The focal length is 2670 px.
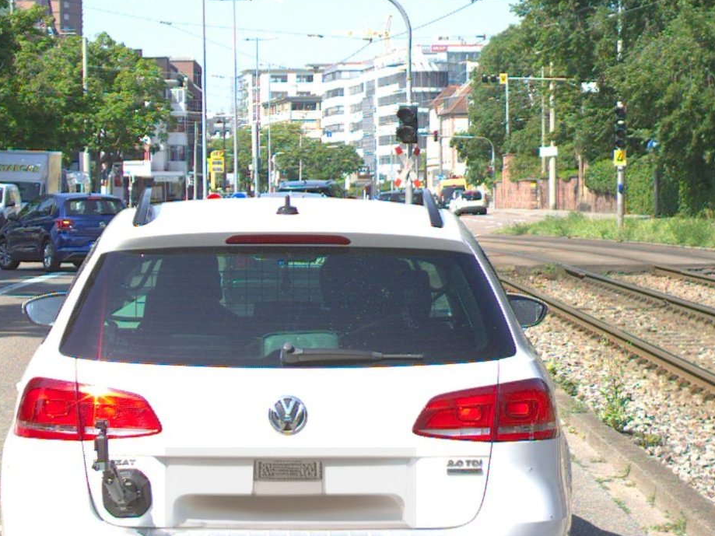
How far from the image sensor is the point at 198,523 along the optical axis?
7.15 meters

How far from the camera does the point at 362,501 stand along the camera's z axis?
23.2ft

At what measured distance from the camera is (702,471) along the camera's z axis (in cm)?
1365

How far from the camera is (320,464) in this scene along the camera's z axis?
7464mm

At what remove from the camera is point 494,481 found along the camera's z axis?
23.6 feet

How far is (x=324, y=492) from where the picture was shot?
706 centimetres

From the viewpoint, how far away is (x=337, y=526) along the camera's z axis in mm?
7303

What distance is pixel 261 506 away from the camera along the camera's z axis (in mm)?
7268

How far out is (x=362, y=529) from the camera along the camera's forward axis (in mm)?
7103
